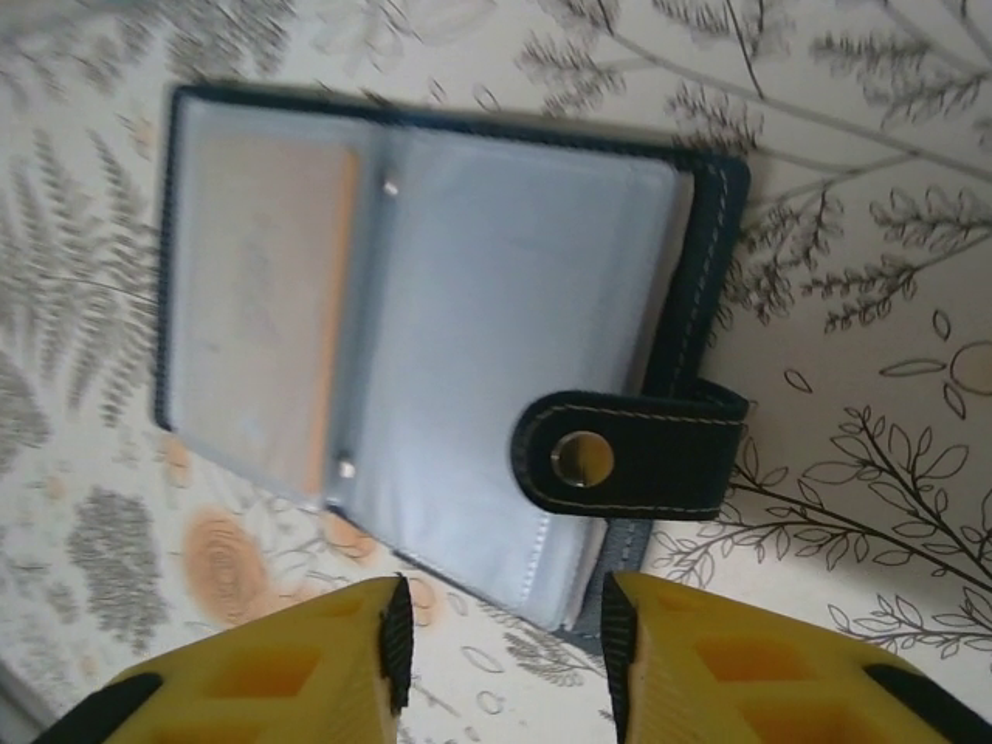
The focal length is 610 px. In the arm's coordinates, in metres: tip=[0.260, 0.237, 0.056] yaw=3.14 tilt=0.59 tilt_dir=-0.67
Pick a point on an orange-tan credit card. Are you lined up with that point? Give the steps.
Orange-tan credit card: at (270, 295)
Going straight down, the gripper lands at: (577, 537)
Error right in the picture ≈ -0.083 m
Error up in the picture ≈ 0.051 m
Picture right, in the arm's axes = (cos(yaw), sin(yaw)) = (cos(3.14), sin(3.14)) = (-1.000, 0.002)
Picture up, in the arm's axes = (-sin(yaw), cos(yaw)) = (-0.002, -1.000)
Move = error right × picture right + error up × picture up = -0.083 × (-1.000, 0.002) + 0.051 × (-0.002, -1.000) = (0.083, -0.051) m
New position = tip + move = (0.260, 0.237) + (0.083, -0.051) = (0.343, 0.186) m
Distance to move = √(0.083² + (-0.051)²) = 0.097 m
Lined up (within 0.02 m)? 0.097 ≥ 0.02, so no
